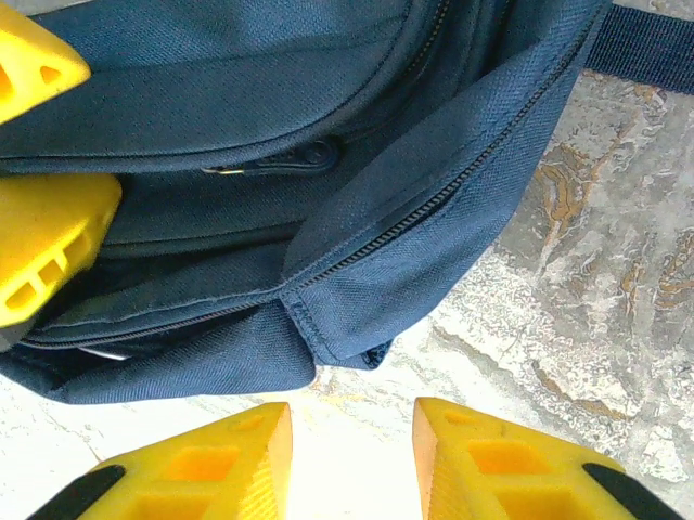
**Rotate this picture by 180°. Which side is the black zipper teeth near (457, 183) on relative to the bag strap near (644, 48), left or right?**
Right

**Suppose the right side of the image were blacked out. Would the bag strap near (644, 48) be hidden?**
Yes

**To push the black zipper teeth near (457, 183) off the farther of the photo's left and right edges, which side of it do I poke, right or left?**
Right

